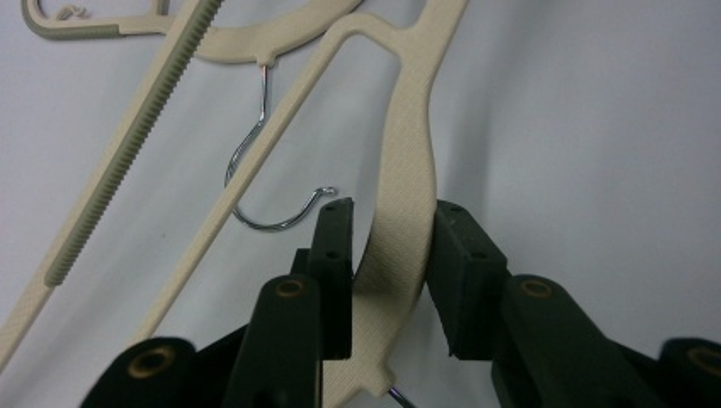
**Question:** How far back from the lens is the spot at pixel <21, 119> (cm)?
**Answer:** 23.2

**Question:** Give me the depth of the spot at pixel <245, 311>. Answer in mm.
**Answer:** 147

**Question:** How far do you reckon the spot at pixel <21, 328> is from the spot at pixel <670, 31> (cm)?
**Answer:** 26.4

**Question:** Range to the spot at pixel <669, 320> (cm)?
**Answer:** 10.2

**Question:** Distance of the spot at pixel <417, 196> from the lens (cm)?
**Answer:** 8.6

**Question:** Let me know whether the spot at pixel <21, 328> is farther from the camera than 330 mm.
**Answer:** No.

